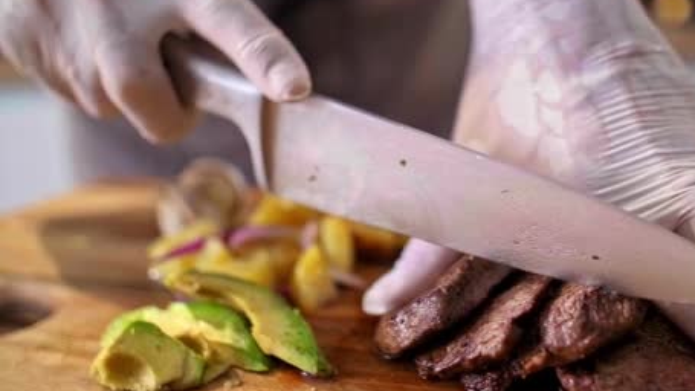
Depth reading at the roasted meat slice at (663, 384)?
50.4cm

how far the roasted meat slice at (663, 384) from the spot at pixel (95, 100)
29.6cm

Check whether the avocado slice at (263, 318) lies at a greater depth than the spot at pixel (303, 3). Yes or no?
no

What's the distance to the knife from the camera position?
54.3cm

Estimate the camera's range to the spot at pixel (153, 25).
60.4cm

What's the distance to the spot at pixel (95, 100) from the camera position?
63.6cm

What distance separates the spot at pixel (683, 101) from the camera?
56.3cm

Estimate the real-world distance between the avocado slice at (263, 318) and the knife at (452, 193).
9.2cm

